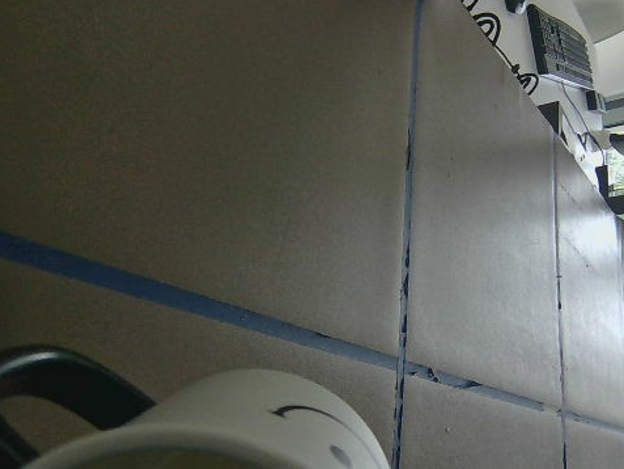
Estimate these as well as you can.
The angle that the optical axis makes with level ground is 38°.
